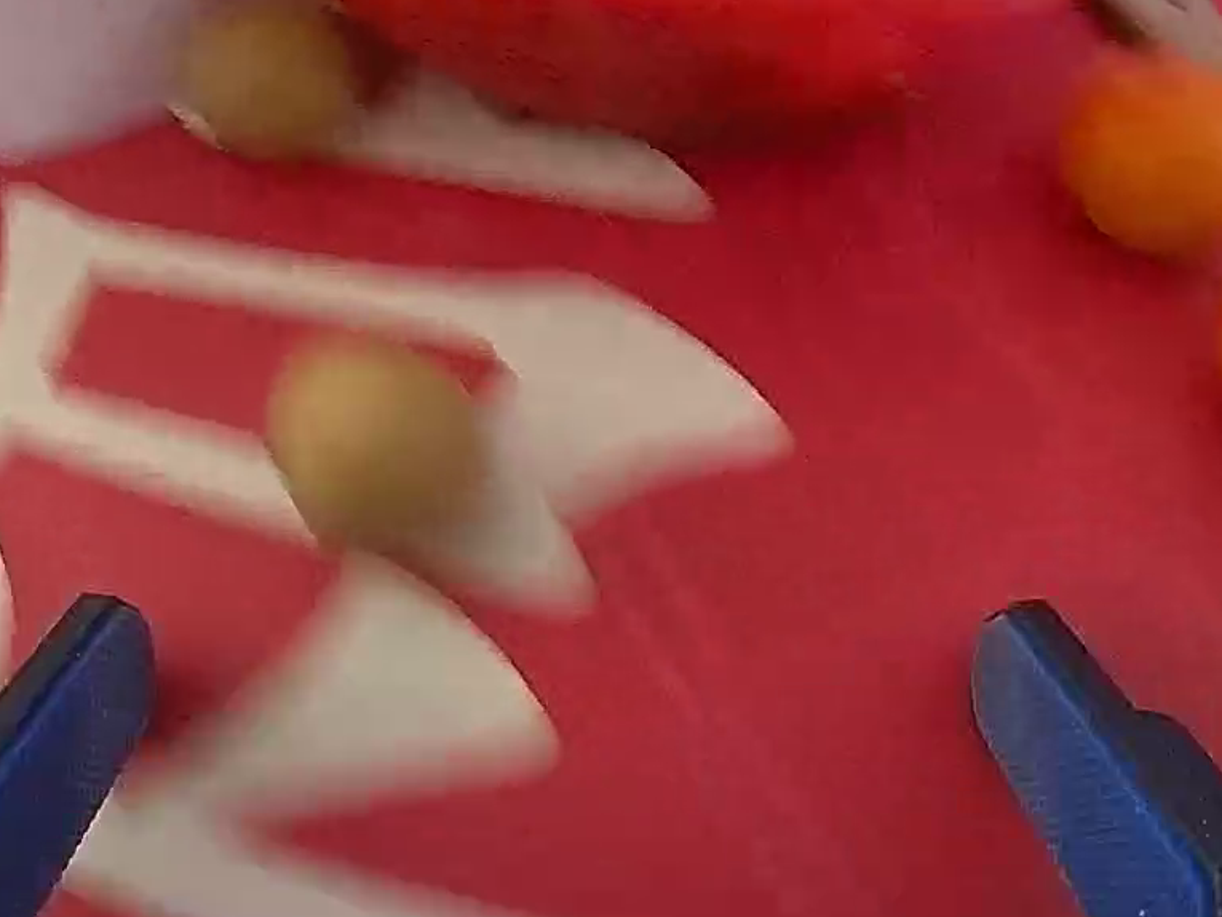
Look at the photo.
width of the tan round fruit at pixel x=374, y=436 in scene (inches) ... 1.0
